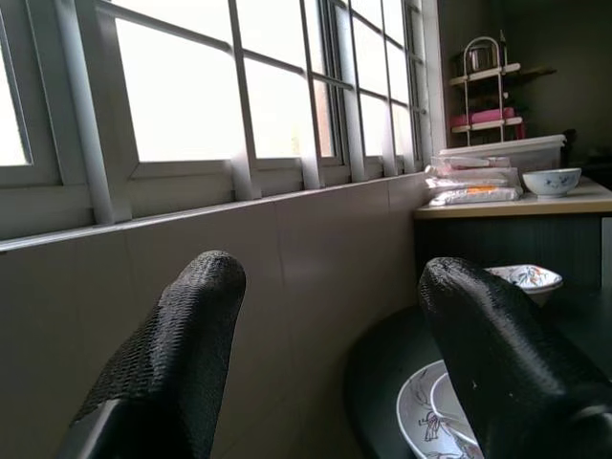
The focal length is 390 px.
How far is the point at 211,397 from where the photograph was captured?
71 mm

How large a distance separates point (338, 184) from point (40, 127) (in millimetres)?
575

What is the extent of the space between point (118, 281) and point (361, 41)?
33.20 inches

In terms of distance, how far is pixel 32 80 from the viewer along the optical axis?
1.076 ft

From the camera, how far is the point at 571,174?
2.773 feet

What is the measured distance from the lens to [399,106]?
3.655 ft

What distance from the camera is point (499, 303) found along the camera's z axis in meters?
0.07

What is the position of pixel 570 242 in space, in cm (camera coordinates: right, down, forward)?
(55.6, 2.5, 81.3)

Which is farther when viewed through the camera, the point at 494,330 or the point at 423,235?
the point at 423,235

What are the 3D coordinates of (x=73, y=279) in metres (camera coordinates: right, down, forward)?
(-0.156, 0.033, 0.261)

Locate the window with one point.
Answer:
(192,95)

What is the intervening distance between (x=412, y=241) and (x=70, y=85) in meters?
0.76

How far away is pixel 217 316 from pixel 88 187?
13.38 inches

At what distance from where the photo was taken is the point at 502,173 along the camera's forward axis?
3.027ft

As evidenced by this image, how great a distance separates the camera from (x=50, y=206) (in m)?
0.33

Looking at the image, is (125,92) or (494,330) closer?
(494,330)

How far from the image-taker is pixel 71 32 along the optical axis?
0.33 m

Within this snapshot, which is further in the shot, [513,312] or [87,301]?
[87,301]
